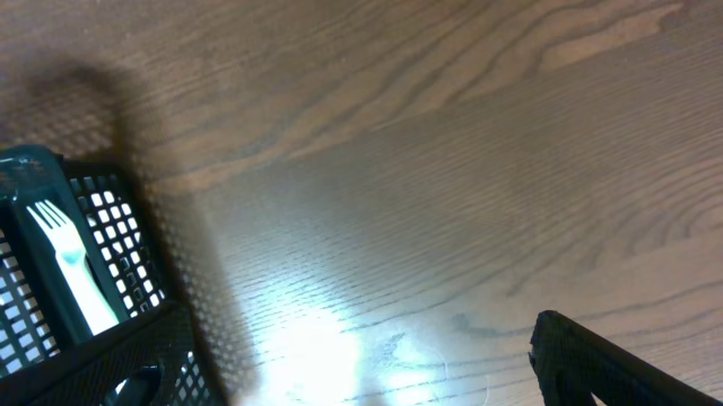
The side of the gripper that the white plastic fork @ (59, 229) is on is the left.
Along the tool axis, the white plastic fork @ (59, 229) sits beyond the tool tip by 183 mm.
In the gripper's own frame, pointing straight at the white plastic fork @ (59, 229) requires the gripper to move down.
